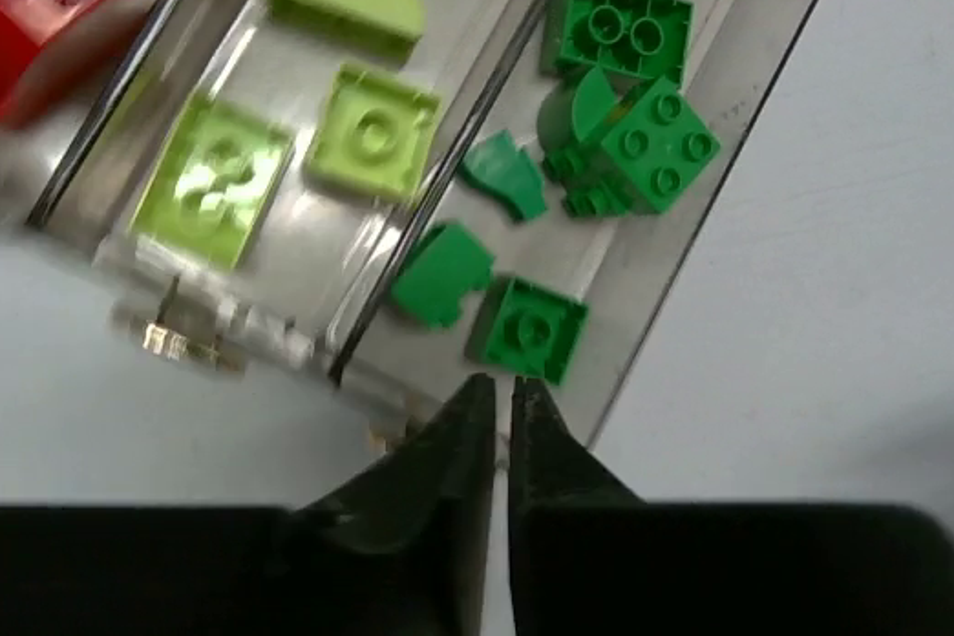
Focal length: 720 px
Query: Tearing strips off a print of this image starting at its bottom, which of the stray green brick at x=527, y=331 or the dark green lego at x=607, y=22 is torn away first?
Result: the stray green brick
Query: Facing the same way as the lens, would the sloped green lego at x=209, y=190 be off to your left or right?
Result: left
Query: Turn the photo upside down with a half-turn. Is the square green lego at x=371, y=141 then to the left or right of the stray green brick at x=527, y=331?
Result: right
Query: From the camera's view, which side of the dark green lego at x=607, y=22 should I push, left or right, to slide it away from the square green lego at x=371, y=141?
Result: left
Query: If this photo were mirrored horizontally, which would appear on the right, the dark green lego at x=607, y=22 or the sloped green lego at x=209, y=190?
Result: the sloped green lego
